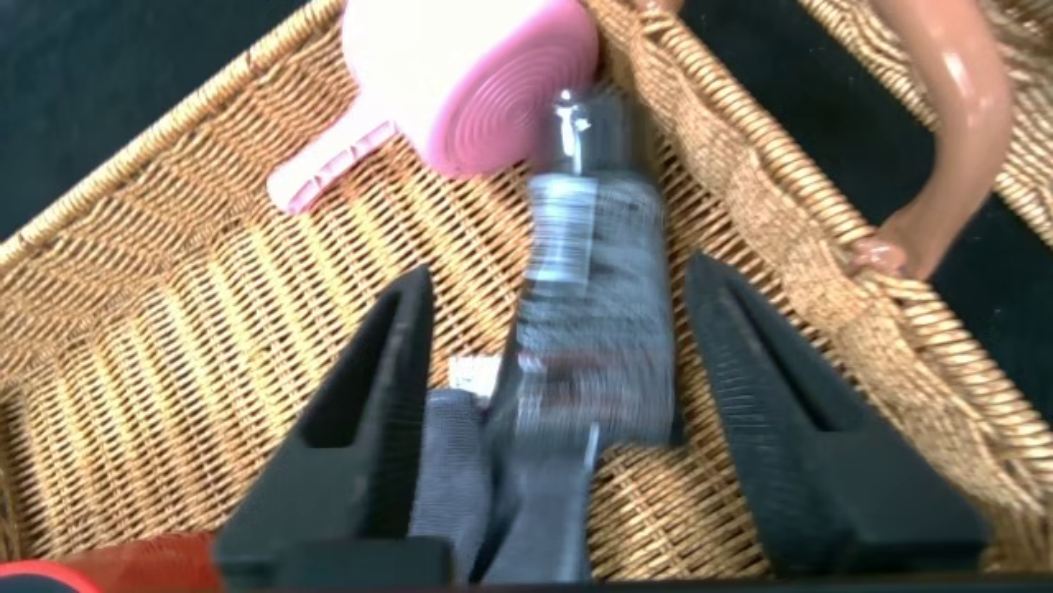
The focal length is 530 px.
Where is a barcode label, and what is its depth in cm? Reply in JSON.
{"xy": [561, 191], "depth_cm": 19.5}
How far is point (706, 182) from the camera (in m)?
0.206
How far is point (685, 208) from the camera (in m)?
0.217
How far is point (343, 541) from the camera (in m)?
0.062
